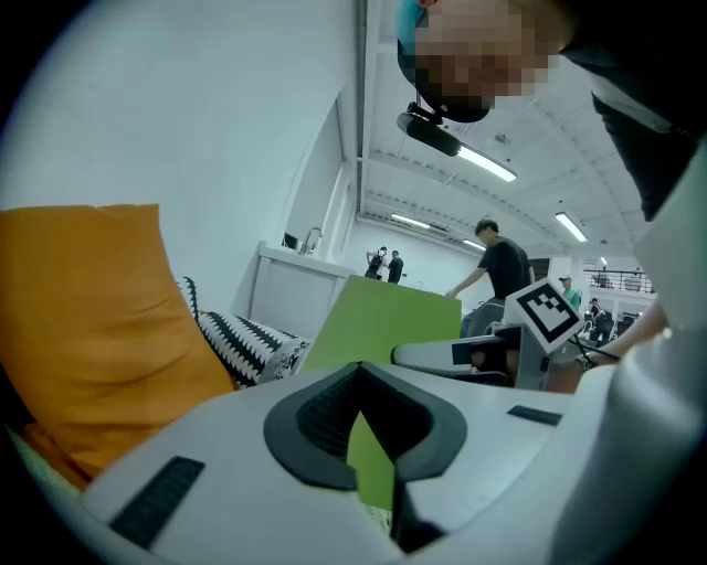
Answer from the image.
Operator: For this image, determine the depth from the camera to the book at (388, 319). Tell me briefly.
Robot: Around 19.4 cm.
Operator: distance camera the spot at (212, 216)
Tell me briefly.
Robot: 42.2 cm from the camera.
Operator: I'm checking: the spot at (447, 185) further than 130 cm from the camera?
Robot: Yes.
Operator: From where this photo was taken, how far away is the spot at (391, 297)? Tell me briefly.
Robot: About 21.1 cm from the camera.
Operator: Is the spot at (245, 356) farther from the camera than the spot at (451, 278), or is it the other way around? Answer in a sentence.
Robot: I'd go with the spot at (451, 278).
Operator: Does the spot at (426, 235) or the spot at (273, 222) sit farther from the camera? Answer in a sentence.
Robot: My answer is the spot at (426, 235).
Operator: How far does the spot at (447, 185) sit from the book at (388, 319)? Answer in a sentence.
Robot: It comes to 336.3 cm.
